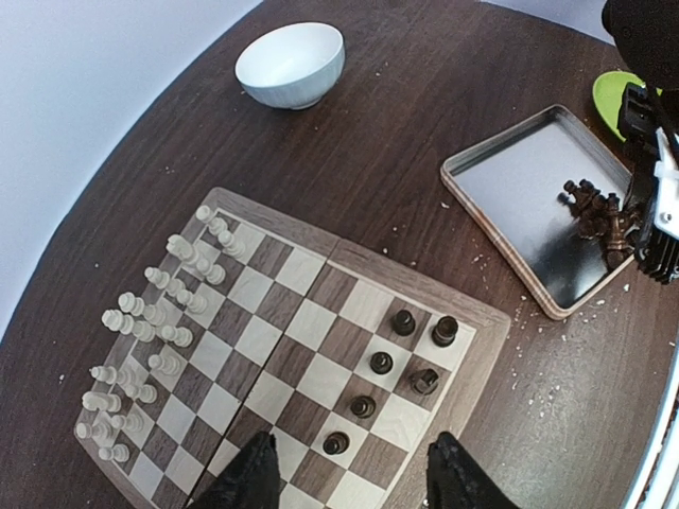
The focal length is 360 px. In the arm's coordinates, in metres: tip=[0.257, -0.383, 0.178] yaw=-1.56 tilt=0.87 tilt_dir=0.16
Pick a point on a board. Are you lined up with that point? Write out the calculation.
Board: at (315, 322)
Where the gripper would land, going straight down: (388, 433)
Offset right in the picture ≈ -0.051 m
Offset up in the picture ≈ 0.078 m
Picture right, in the arm's axes = (cos(yaw), sin(yaw)) = (cos(-1.56), sin(-1.56)) = (0.011, -1.000)
Picture up, in the arm's axes = (-sin(yaw), cos(yaw)) = (1.000, 0.011)
Move = offset right · picture right + offset up · picture up = -0.051 · (0.011, -1.000) + 0.078 · (1.000, 0.011) = (0.077, 0.052) m
Target = tip + move = (0.257, -0.383) + (0.077, 0.052) = (0.334, -0.331) m
Length of the move = √(0.077² + 0.052²) = 0.093 m
Lined up (within 0.02 m)? 0.093 ≥ 0.02, so no
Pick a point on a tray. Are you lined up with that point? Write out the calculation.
Tray: at (509, 196)
Where the gripper would land, going straight down: (388, 433)
Offset right in the picture ≈ 0.113 m
Offset up in the picture ≈ 0.188 m
Picture right, in the arm's axes = (cos(yaw), sin(yaw)) = (cos(-1.56), sin(-1.56)) = (0.011, -1.000)
Picture up, in the arm's axes = (-sin(yaw), cos(yaw)) = (1.000, 0.011)
Move = offset right · picture right + offset up · picture up = 0.113 · (0.011, -1.000) + 0.188 · (1.000, 0.011) = (0.189, -0.111) m
Target = tip + move = (0.257, -0.383) + (0.189, -0.111) = (0.446, -0.494) m
Length of the move = √(0.189² + (-0.111)²) = 0.219 m
Lined up (within 0.02 m)? 0.219 ≥ 0.02, so no
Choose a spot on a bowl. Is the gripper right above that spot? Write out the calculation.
Bowl: at (289, 64)
Where the gripper would land, going straight down: (388, 433)
Offset right in the picture ≈ -0.098 m
Offset up in the picture ≈ 0.377 m
Picture right, in the arm's axes = (cos(yaw), sin(yaw)) = (cos(-1.56), sin(-1.56)) = (0.011, -1.000)
Picture up, in the arm's axes = (-sin(yaw), cos(yaw)) = (1.000, 0.011)
Move = offset right · picture right + offset up · picture up = -0.098 · (0.011, -1.000) + 0.377 · (1.000, 0.011) = (0.376, 0.102) m
Target = tip + move = (0.257, -0.383) + (0.376, 0.102) = (0.633, -0.281) m
Length of the move = √(0.376² + 0.102²) = 0.390 m
Lined up (within 0.02 m)? 0.390 ≥ 0.02, so no
